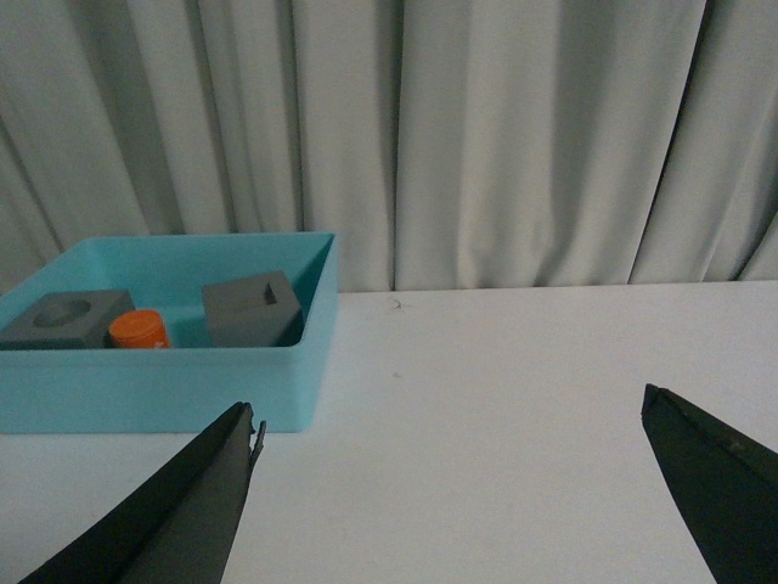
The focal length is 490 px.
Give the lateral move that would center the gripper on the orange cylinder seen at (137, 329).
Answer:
Should be 24.5 centimetres to the left.
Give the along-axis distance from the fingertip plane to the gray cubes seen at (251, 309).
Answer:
Estimated 32.6 centimetres.
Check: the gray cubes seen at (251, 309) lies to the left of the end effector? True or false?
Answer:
true
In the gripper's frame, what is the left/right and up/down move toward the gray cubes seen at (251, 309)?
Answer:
You'd move 14.4 centimetres to the left and 17.6 centimetres down.
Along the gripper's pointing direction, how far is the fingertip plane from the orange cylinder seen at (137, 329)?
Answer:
That'd be 29.9 centimetres.
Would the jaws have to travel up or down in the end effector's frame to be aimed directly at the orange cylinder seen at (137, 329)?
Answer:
Move the gripper down.
